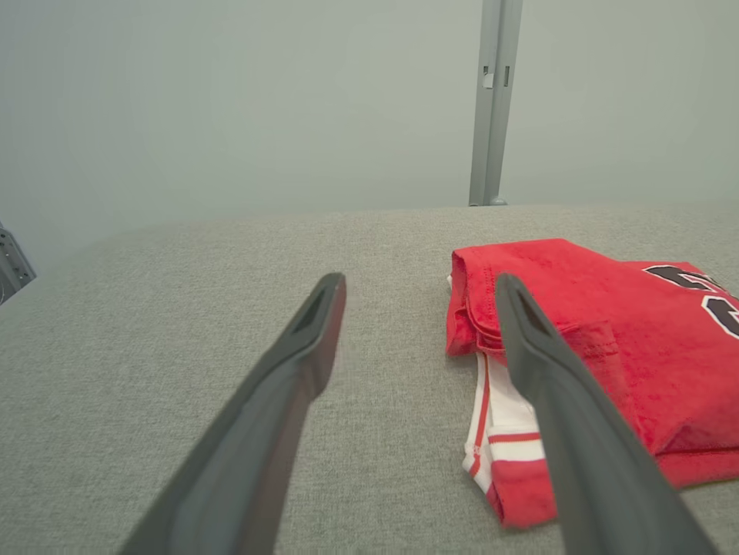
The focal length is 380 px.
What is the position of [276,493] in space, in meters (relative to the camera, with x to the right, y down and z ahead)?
(-0.016, 0.038, 0.069)

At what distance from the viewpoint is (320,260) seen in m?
0.361

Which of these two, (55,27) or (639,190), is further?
(639,190)

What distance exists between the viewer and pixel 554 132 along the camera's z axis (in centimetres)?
70.9

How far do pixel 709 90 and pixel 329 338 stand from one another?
96.6 centimetres

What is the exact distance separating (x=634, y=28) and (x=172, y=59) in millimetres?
820

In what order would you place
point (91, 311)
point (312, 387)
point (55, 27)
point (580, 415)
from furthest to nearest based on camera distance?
point (55, 27) > point (91, 311) > point (312, 387) > point (580, 415)

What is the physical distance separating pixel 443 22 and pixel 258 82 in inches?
13.38

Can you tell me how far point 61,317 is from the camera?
330 millimetres

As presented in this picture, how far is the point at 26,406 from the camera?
0.252 m

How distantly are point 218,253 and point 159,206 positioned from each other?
0.510 meters

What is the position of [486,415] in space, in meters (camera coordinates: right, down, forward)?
(0.067, 0.078, 0.208)

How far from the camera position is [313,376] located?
83mm

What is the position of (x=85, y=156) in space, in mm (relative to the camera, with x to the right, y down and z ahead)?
(-539, -232, 745)

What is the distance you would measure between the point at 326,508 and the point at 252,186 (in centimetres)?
69.3

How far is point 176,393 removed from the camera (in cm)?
24.7

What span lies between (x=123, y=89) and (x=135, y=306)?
0.552 m

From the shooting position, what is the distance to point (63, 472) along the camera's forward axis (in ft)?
0.696

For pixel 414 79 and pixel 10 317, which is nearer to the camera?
pixel 10 317

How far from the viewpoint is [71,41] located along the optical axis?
0.636 m

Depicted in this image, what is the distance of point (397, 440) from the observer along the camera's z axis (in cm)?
20.7

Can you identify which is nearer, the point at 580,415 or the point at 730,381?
the point at 580,415

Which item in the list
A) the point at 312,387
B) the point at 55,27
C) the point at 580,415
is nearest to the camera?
the point at 580,415
